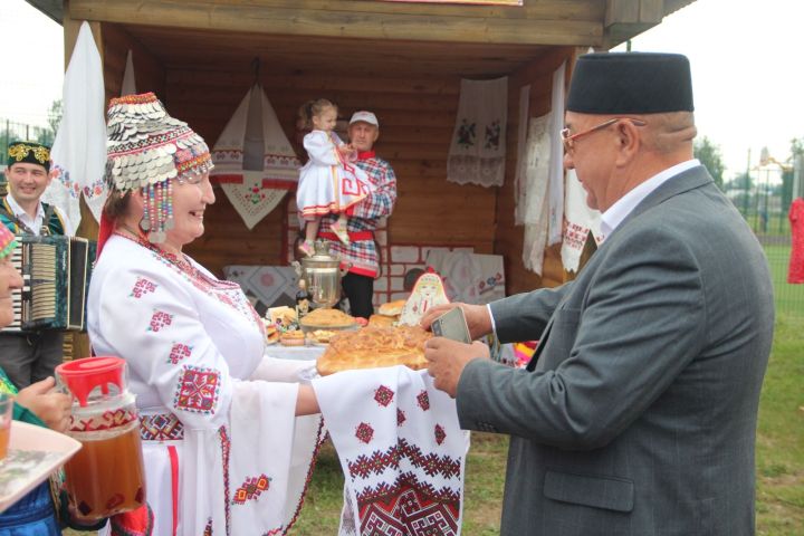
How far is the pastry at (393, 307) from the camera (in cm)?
560.5
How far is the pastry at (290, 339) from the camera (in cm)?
469.1
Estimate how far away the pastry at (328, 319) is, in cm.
478.5
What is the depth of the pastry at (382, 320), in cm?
535.9
